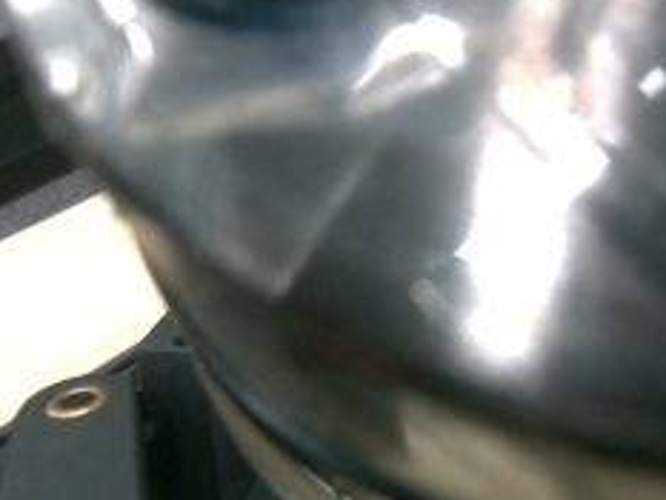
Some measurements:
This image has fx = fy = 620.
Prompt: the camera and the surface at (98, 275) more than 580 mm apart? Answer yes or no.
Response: No.

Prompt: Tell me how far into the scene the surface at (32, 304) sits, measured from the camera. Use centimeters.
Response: ~43.2 cm.

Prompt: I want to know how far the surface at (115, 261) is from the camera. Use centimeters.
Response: ~44.5 cm.

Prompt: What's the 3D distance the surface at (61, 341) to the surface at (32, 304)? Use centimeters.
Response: ~3.6 cm.

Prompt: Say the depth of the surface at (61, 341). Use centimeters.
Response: ~41.6 cm.

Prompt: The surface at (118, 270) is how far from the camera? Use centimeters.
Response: ~44.1 cm.

